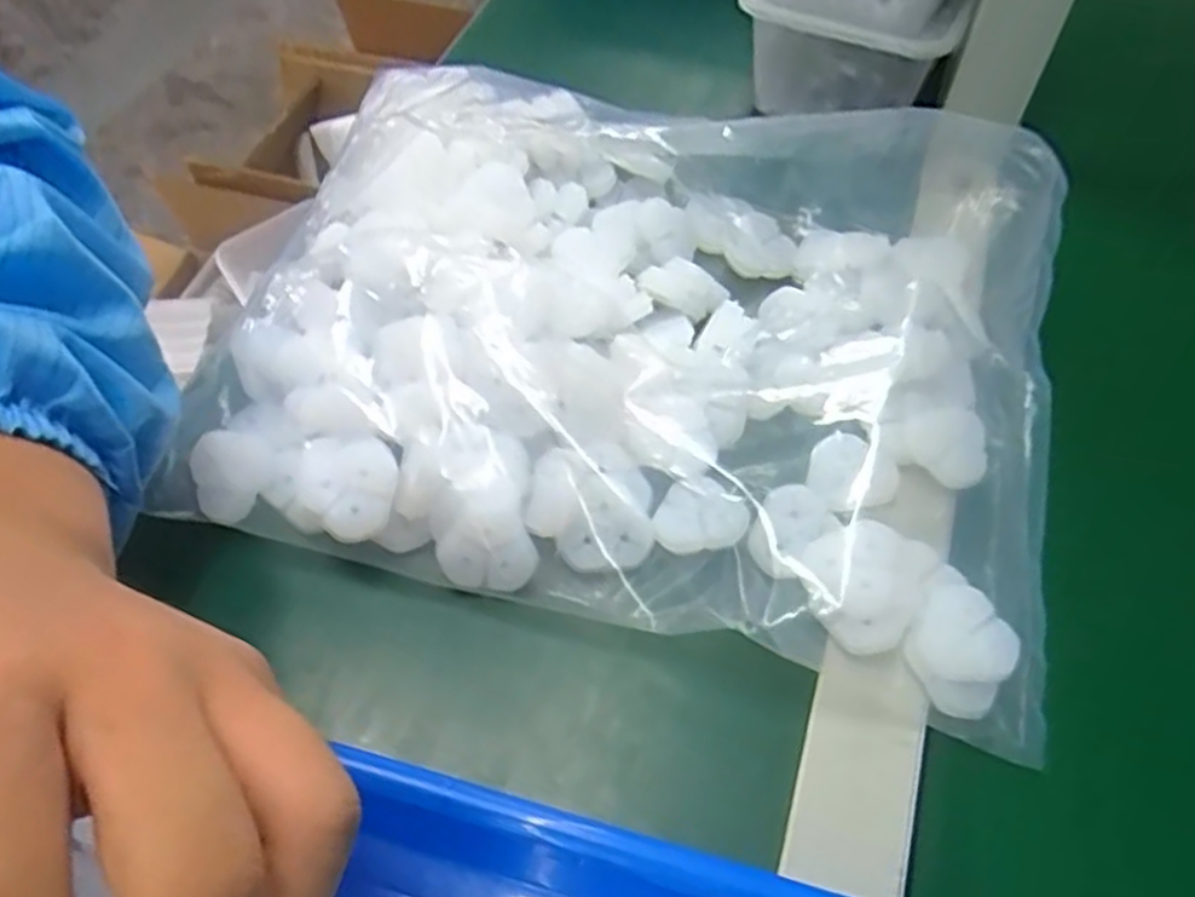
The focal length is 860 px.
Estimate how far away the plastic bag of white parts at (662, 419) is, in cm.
37.2
